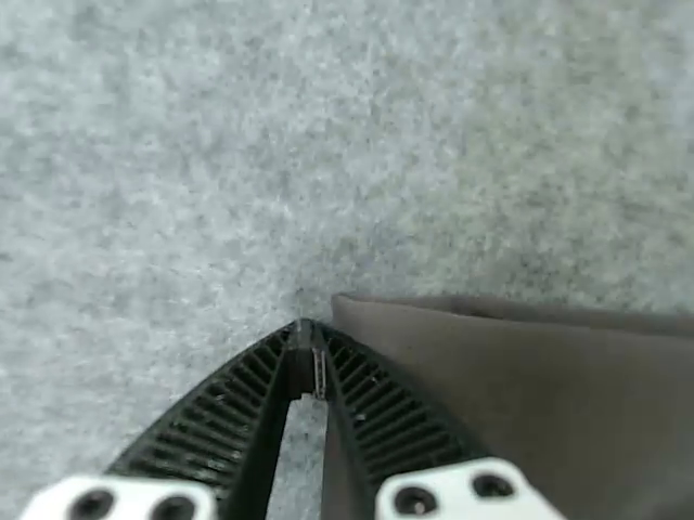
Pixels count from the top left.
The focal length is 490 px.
1. The spot at [354, 181] — depth? Use millimeters. Number only.
114
2. how far apart the spot at [43, 159] and the spot at [354, 181]
Use millimeters. Number only.
68
3. I need to know which is nearer the camera, the spot at [43, 159] or the spot at [468, 504].
spot at [468, 504]
